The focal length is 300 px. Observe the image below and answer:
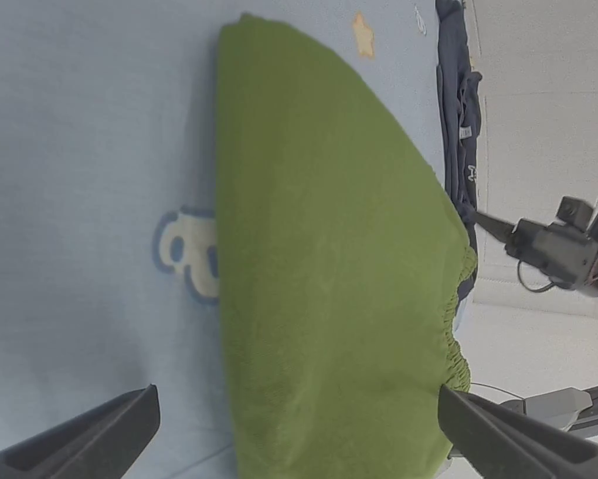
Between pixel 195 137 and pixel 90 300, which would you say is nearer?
pixel 90 300

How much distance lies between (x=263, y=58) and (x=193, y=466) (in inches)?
6.37

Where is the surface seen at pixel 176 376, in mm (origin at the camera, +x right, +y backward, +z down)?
(-46, -104, 51)

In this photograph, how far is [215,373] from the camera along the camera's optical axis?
118mm

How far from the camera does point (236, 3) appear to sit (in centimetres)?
11.3

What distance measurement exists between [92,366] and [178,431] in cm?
4.7

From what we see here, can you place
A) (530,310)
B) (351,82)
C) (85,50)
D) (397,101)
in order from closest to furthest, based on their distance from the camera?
(85,50)
(351,82)
(397,101)
(530,310)

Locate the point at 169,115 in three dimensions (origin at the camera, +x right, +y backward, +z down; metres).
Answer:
(-0.044, -0.096, -0.043)

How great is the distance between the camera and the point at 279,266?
94 millimetres

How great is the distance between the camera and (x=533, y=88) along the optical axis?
2.241 ft

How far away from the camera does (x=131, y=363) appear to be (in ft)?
0.291

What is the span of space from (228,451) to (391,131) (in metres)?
0.173

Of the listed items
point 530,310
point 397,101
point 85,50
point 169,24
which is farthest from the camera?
point 530,310

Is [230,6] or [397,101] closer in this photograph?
[230,6]

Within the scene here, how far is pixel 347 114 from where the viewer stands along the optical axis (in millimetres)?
112

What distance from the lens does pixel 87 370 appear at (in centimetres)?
7.7

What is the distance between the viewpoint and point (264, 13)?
126 millimetres

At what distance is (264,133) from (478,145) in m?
0.925

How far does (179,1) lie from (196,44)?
0.72 inches

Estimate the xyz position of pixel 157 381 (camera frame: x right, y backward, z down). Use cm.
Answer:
(-5.1, -9.7, 5.1)

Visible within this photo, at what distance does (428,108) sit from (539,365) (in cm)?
82.9

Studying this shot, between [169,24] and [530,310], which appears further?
[530,310]

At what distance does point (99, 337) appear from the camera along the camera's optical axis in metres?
0.081
